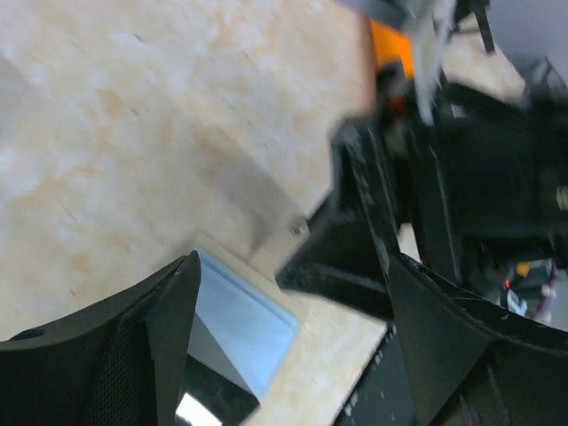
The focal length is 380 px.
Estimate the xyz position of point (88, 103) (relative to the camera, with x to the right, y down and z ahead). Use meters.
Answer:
(-0.133, -0.075, 0.262)

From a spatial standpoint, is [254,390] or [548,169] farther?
[254,390]

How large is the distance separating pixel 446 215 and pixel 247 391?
0.587ft

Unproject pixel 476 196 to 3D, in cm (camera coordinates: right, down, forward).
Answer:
(7.7, -0.7, 15.2)

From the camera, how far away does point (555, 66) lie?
0.527m

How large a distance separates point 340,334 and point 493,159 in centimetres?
20.0

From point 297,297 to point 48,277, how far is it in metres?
0.167

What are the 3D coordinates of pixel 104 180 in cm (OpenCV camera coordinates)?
(-11.9, -2.1, 25.6)

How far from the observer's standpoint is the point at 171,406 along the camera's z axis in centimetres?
11.6

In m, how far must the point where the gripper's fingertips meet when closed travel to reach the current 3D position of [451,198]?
0.070

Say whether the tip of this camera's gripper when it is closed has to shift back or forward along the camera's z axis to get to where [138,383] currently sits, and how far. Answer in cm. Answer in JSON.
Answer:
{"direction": "back", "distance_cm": 5.7}

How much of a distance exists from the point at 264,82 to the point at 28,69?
16.9 cm

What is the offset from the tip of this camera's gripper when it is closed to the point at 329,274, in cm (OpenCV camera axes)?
(2.0, 1.3, 5.0)

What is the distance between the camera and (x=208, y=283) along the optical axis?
26.0 centimetres

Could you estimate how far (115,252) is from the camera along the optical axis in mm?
249

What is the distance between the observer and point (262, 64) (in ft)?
1.079

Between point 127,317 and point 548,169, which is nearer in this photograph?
point 127,317

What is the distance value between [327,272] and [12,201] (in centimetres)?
19.2

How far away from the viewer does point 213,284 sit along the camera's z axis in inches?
10.31

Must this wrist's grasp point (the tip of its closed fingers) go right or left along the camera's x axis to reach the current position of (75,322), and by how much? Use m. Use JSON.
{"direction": "left", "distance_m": 0.048}

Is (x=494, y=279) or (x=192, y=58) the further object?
(x=494, y=279)

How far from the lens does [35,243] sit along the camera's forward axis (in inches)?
9.13

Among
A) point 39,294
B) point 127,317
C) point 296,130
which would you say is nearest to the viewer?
point 127,317

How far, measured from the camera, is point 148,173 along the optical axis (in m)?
0.269

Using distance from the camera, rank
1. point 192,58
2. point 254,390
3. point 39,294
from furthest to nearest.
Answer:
1. point 192,58
2. point 254,390
3. point 39,294

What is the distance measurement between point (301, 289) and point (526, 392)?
161 mm

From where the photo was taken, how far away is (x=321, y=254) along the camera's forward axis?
0.194 meters
